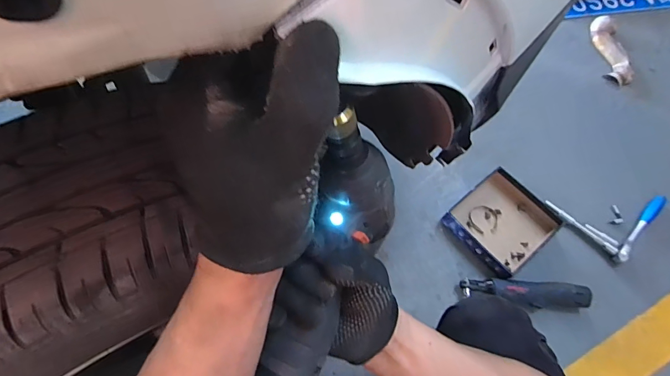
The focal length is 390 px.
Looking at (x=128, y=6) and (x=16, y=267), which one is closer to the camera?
(x=128, y=6)

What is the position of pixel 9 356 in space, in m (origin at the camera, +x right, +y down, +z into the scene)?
(-0.213, 0.111, 0.243)

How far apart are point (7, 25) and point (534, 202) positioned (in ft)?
3.60

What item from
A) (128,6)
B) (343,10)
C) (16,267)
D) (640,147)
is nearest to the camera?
(128,6)

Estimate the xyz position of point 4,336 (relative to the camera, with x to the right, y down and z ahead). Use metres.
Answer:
(-0.214, 0.096, 0.240)

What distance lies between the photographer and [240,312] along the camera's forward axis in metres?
0.20

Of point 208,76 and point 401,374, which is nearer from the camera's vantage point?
point 208,76

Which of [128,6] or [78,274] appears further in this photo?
[78,274]

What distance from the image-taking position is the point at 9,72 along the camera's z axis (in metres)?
0.10

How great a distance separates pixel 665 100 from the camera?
1231 mm

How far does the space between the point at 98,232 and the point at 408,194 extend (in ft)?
2.69

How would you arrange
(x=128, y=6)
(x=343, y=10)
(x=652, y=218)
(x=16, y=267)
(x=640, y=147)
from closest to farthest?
(x=128, y=6) < (x=343, y=10) < (x=16, y=267) < (x=652, y=218) < (x=640, y=147)

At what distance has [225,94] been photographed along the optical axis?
0.16m

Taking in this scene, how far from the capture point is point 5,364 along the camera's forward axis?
244 millimetres

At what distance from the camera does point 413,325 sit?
361 millimetres

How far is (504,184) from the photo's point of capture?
1.04 m

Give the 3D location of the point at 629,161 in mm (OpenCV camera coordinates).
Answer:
(838, -77, 1176)

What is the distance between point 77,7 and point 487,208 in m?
1.04

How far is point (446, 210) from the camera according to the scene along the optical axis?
1.01 metres

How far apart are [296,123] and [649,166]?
135.4cm

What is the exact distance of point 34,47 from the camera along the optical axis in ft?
0.33

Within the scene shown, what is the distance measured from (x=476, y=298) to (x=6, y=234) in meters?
0.46

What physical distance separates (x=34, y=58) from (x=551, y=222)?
1.10 m
